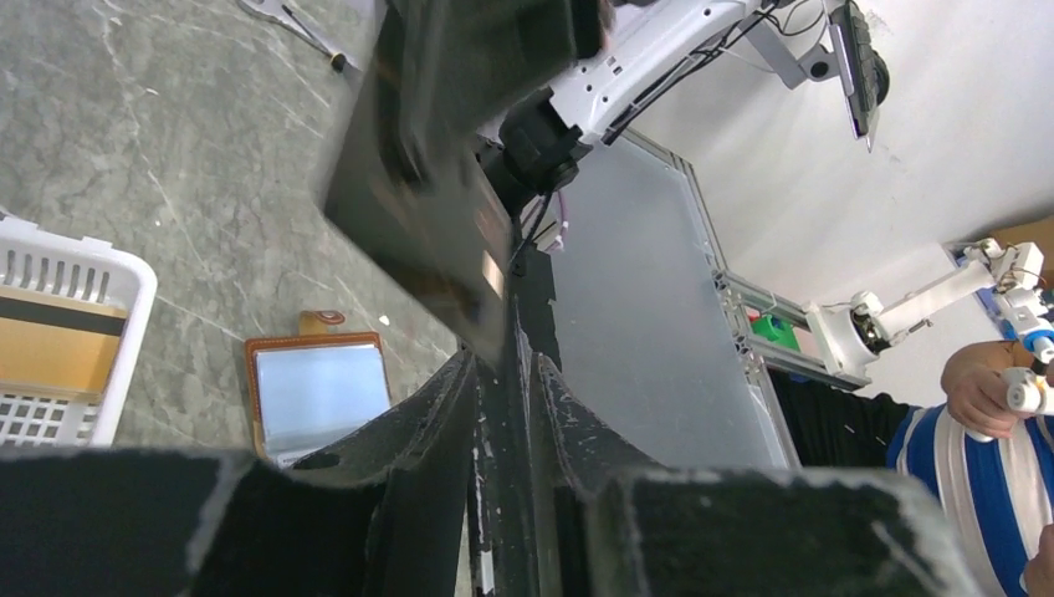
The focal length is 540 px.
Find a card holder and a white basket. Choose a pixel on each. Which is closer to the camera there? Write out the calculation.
Card holder: pixel (320, 392), depth ~ 38.9 cm
White basket: pixel (52, 264), depth ~ 31.5 cm
Depths: 31.5 < 38.9
Closer: white basket
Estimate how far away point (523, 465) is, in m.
0.488
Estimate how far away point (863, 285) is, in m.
2.161
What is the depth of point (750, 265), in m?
1.816
